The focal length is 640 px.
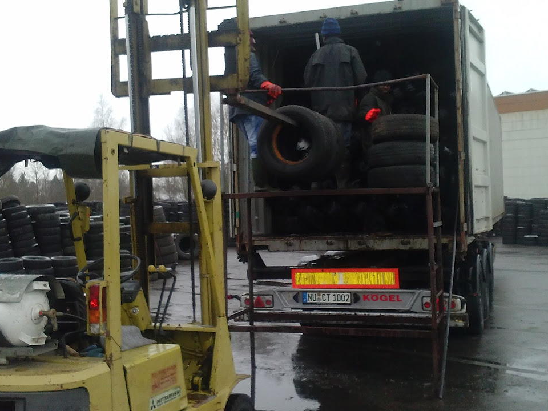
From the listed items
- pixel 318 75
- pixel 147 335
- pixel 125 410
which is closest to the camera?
pixel 125 410

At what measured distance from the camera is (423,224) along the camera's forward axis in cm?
710

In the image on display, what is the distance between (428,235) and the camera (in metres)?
5.44

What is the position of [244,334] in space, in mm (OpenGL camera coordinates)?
(-394, -1730, -8634)

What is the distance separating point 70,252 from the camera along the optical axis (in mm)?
13743

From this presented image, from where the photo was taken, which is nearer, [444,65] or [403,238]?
[403,238]

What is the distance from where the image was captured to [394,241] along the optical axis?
234 inches

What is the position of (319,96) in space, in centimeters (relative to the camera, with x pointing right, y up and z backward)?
(50, 119, -699)

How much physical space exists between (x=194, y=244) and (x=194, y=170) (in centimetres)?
61

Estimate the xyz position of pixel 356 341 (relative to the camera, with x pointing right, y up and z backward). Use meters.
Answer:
(1.02, -1.68, -7.88)

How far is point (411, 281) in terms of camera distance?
6.25 m

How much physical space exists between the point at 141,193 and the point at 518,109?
4891 cm

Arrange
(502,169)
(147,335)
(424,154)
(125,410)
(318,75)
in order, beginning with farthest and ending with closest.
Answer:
(502,169), (318,75), (424,154), (147,335), (125,410)

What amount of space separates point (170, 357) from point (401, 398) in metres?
2.75

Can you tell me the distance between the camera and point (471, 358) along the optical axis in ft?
22.3

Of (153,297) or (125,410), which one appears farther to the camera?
(153,297)

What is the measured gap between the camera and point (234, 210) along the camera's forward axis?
22.6 ft

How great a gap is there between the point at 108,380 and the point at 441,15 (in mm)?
5722

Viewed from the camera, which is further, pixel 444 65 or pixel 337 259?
pixel 444 65

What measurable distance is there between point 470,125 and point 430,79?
3.22 ft

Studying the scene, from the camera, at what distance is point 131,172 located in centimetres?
448

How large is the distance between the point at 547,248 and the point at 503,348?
16.6 metres

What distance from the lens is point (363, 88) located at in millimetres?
7265
